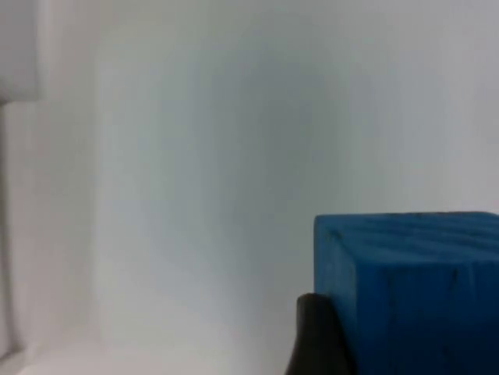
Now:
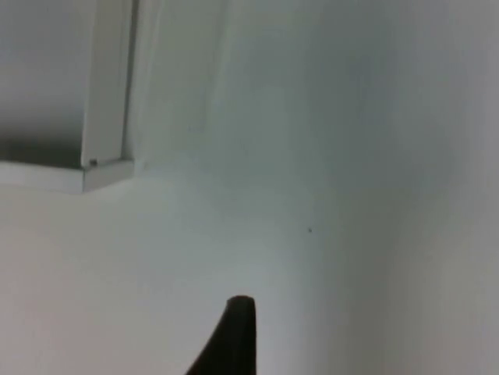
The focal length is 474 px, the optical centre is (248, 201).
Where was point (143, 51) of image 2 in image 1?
[24, 236]
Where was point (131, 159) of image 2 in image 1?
[21, 349]
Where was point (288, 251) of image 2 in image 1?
out of view
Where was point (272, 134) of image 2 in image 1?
[165, 297]
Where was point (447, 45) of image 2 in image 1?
[315, 188]
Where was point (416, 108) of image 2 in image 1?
[299, 250]
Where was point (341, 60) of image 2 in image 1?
[220, 215]
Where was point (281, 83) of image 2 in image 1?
[166, 245]
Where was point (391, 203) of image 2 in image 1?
[292, 348]
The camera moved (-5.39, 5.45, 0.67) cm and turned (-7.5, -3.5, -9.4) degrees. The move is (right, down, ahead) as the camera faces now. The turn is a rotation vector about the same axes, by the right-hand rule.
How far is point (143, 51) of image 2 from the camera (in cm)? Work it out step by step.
Match in image 1: (24, 236)
Lens distortion: small
With the camera's turn undone = (24, 236) rotated by (7.5, 3.5, 9.4) degrees = (60, 140)
Shift in y = 140 - 51 = 89 px
Pixels from centre = 140 - 201 = -61 px
Depth = (focal length * move down - pixels from centre * move ahead) / shift = (474 * 5.45 - (-61) * 0.67) / 89 = (2583.3 - (-40.87)) / 89 = 2624.17 / 89 = 29.5 cm
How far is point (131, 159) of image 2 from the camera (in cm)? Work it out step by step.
Match in image 1: (21, 349)
Lens distortion: small
With the camera's turn undone = (21, 349) rotated by (7.5, 3.5, 9.4) degrees = (46, 246)
Shift in y = 246 - 159 = 87 px
Pixels from centre = 246 - 201 = 45 px
Depth = (focal length * move down - pixels from centre * move ahead) / shift = (474 * 5.45 - 45 * 0.67) / 87 = (2583.3 - 30.15) / 87 = 2553.15 / 87 = 29.3 cm
